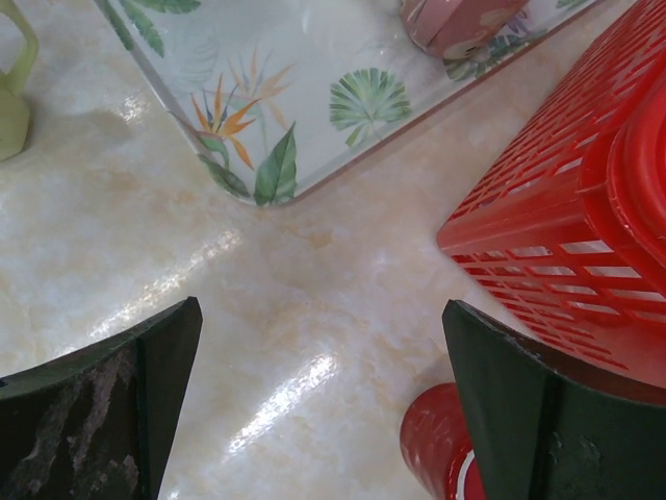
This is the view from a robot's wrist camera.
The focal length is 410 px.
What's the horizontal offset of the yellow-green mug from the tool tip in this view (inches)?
9.1 to the left
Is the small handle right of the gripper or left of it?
left
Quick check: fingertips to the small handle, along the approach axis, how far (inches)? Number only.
7.8
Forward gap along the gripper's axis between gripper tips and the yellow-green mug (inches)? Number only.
6.7
